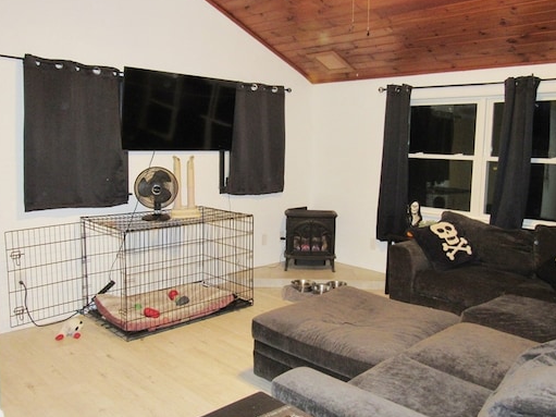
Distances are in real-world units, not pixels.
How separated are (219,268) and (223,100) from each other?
1676mm

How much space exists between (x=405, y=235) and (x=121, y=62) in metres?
3.03

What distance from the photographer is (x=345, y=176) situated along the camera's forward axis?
222 inches

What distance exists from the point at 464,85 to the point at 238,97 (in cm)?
217

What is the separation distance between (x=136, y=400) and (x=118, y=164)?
2.00 meters

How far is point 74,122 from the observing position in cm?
390

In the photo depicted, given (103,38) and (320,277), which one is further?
(320,277)

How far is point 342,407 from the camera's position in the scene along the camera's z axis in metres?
1.68

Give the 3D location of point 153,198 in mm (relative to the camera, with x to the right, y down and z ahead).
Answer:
(-1013, -82, 4111)

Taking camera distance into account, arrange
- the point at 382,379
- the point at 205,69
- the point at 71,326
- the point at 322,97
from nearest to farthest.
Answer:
the point at 382,379 → the point at 71,326 → the point at 205,69 → the point at 322,97

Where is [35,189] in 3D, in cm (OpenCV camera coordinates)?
(-181, -14, 377)

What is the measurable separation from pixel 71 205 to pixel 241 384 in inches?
78.4

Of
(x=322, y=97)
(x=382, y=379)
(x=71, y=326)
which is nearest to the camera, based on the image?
(x=382, y=379)

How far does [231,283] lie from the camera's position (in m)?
5.06

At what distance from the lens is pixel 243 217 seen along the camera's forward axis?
457 cm

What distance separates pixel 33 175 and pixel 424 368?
9.98 ft

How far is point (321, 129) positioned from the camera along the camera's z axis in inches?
230

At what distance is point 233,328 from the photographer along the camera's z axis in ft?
13.0

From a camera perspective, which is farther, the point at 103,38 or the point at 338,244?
the point at 338,244

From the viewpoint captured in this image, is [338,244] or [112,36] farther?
[338,244]

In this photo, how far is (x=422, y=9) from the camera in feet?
12.5

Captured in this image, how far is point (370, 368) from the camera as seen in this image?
2.40m

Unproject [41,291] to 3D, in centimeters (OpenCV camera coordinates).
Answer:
(-184, 64, 397)
